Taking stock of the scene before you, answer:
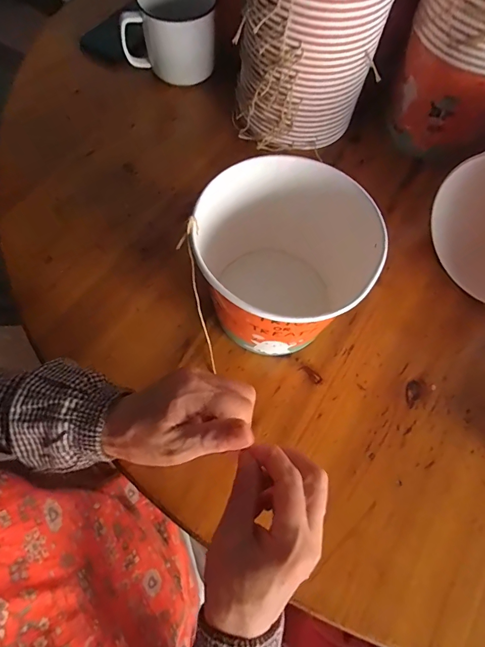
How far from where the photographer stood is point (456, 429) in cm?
39.3

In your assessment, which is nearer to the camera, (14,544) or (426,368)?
(14,544)

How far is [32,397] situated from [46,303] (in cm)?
16.7

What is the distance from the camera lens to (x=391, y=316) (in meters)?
0.438

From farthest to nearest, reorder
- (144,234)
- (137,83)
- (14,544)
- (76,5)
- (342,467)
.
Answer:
(76,5) > (137,83) > (144,234) > (342,467) > (14,544)

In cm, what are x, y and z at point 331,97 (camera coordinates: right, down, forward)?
(11.0, -28.1, 47.4)

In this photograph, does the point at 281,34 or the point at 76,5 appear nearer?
the point at 281,34

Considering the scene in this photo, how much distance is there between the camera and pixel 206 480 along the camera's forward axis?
1.159ft

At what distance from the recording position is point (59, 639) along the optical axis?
0.227 metres

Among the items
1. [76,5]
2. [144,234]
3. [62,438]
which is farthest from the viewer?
[76,5]

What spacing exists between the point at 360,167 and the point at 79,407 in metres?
0.455

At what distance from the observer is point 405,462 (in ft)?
1.238

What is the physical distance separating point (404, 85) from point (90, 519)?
0.602 metres

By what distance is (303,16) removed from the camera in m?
0.387

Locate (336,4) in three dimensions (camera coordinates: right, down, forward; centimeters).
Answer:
(9.4, -32.1, 38.4)

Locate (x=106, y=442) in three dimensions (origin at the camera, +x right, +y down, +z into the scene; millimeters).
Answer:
(-97, 85, 272)

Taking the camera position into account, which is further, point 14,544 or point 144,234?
point 144,234

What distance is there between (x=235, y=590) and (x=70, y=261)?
372 mm

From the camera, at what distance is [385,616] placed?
1.063 ft

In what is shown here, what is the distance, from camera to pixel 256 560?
0.227 metres

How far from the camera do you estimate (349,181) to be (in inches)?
13.66

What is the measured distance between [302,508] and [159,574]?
206 mm

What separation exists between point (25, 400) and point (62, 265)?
20.4 centimetres
